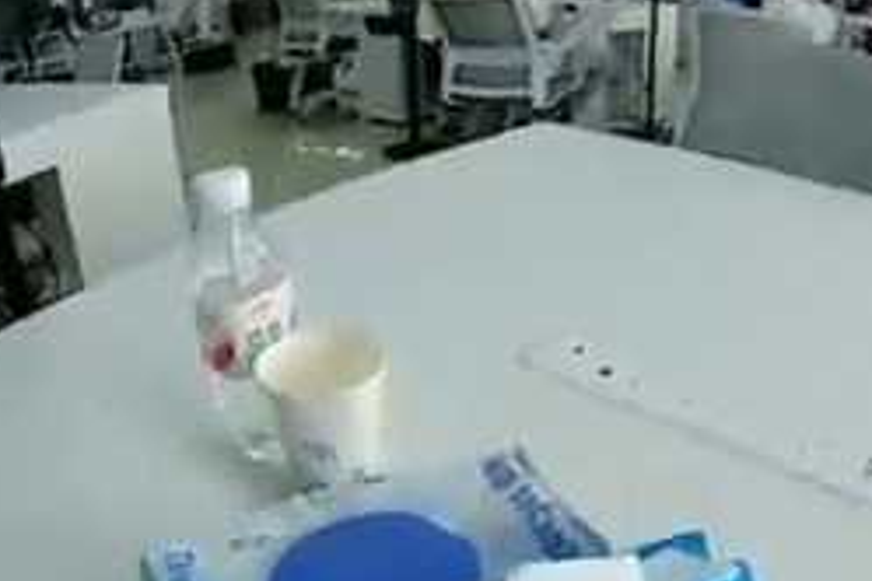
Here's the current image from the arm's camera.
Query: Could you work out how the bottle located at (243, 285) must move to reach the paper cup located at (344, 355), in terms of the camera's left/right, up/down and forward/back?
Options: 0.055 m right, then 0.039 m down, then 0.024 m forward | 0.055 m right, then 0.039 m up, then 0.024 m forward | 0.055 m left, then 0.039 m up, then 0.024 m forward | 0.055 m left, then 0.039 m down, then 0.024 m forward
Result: 0.055 m right, then 0.039 m down, then 0.024 m forward
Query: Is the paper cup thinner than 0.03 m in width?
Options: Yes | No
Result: No
